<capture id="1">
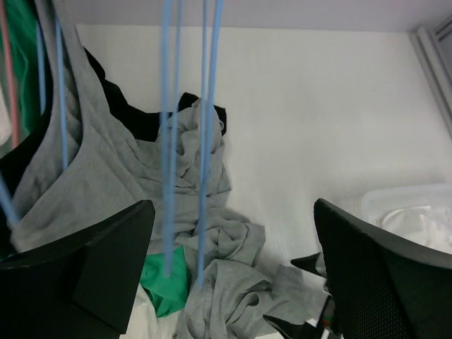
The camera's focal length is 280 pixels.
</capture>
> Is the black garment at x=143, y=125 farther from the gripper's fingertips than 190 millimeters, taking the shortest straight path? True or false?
true
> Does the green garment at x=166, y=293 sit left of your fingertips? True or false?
true
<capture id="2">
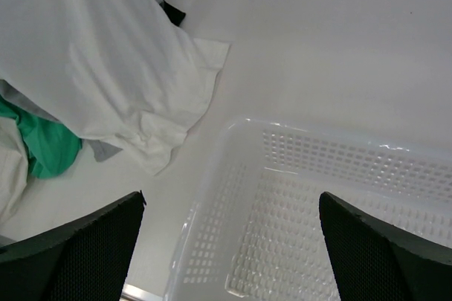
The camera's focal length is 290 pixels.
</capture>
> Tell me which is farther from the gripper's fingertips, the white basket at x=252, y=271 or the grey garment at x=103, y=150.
grey garment
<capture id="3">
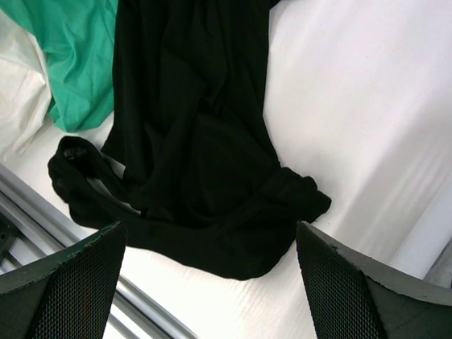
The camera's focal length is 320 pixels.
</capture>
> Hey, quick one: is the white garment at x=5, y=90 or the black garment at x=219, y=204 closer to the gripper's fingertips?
black garment
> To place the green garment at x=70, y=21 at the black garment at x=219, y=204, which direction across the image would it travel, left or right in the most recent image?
right
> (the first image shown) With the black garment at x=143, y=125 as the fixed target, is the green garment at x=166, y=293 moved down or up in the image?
up
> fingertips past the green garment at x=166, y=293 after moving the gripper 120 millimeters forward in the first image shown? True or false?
true
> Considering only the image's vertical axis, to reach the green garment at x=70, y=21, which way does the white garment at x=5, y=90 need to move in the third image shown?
up
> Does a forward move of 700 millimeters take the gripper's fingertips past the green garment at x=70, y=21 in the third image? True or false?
true
